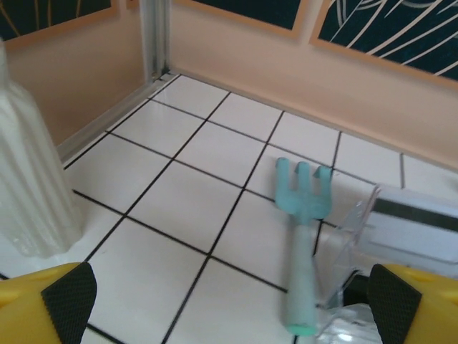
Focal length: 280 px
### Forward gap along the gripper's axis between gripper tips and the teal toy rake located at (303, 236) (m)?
0.163 m

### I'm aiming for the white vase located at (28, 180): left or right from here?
Left

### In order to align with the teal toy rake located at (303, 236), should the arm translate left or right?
Right

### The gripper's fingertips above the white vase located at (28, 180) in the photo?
No

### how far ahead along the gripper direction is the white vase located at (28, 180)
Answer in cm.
9.8 cm

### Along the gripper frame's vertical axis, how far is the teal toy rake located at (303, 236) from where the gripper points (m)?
0.115 m down

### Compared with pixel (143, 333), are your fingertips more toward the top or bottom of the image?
Top

